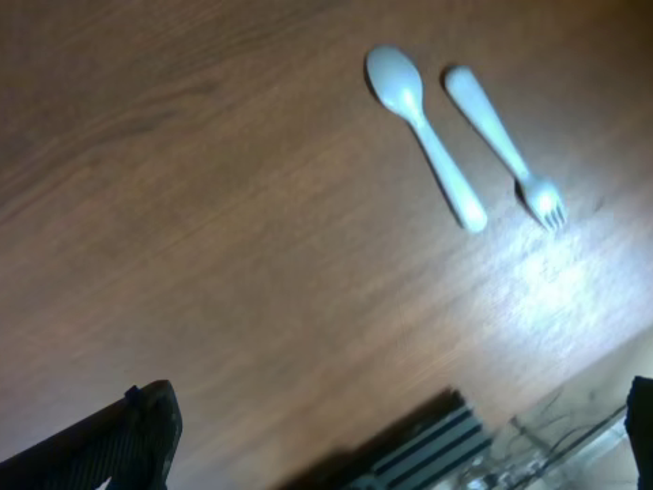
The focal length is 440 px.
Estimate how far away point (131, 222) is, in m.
0.316
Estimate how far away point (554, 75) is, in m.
0.345
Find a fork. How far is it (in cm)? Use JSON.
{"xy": [539, 191], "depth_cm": 35.6}
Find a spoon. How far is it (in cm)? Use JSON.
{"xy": [393, 75], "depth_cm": 31.3}
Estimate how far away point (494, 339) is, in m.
0.396
